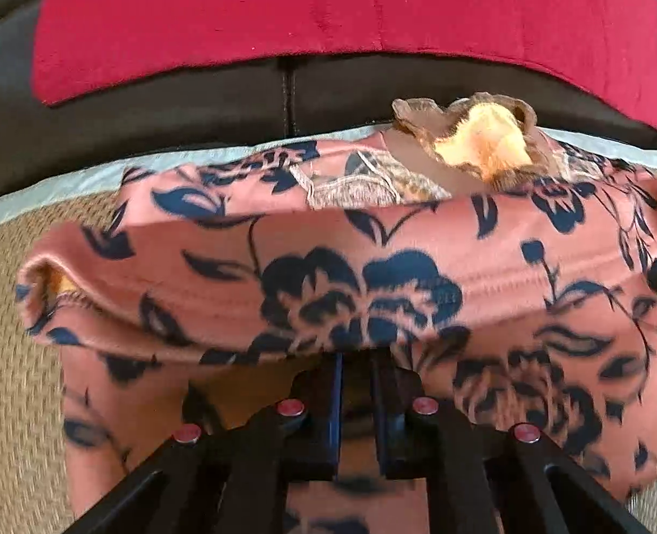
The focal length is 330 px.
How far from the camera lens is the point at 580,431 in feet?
0.30

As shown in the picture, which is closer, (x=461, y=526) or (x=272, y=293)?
(x=461, y=526)

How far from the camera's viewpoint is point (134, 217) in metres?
0.15

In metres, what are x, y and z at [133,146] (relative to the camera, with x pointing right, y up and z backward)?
(-0.173, 0.103, -0.240)

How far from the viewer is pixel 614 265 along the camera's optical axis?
13.3 centimetres

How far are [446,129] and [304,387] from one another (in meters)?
0.21

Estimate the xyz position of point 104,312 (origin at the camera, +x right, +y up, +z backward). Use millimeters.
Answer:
(-87, -18, -106)

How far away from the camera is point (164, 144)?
249 millimetres

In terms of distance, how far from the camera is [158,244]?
4.69 inches

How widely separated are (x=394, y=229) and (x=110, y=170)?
225 millimetres

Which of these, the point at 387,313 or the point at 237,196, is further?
the point at 237,196

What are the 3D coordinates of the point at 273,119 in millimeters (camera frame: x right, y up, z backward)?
(-48, 125, -259)

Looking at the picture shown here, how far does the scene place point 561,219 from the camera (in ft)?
0.43

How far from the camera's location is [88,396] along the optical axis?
92 millimetres

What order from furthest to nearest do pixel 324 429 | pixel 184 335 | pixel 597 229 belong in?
pixel 597 229, pixel 184 335, pixel 324 429

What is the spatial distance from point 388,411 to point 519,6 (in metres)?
0.35

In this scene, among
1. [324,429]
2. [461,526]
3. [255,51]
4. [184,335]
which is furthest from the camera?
[255,51]

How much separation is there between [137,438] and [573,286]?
0.19 metres

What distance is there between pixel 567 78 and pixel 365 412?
38.2 cm

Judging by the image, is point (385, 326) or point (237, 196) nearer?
point (385, 326)

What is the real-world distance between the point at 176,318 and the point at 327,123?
0.718ft

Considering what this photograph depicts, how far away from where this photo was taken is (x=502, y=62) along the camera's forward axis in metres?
0.24

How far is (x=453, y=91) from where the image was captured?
25.6cm
